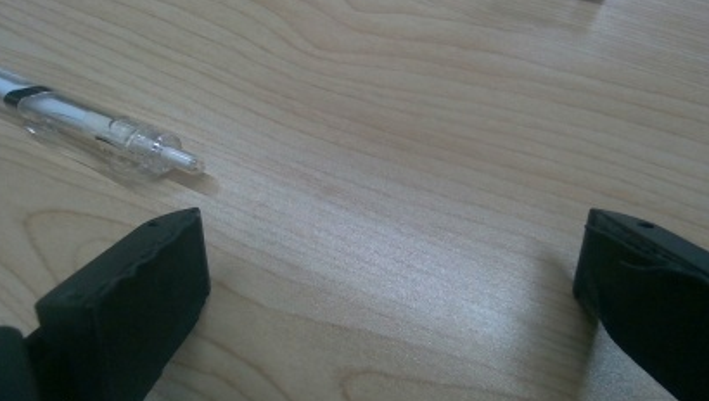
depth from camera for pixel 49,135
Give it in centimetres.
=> 11.9
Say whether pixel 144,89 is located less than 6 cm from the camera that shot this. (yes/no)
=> No.
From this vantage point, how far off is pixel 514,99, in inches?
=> 4.9
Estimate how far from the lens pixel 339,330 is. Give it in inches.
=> 3.6
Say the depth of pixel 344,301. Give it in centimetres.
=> 9.5
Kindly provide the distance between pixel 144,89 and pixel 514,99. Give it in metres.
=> 0.124
